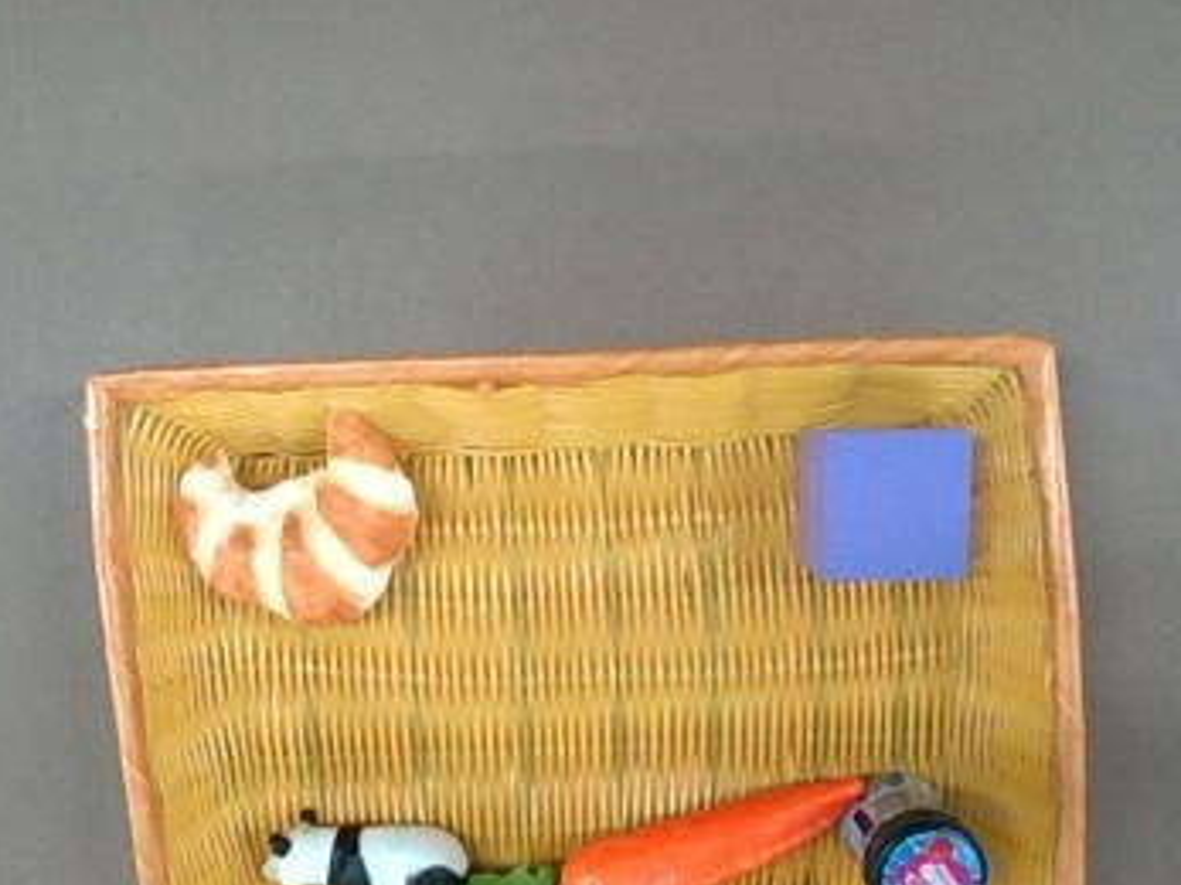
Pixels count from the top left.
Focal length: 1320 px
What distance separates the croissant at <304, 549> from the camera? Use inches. Roughly 21.7 inches.
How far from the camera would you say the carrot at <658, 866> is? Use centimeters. Roughly 58.4 centimeters.
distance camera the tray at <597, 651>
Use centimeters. Estimated at 60.4 centimeters.
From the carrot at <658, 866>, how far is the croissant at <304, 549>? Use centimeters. Just about 20.6 centimeters.
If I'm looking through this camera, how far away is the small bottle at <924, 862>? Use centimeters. It's about 52.9 centimeters away.
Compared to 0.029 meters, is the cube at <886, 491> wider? Yes.
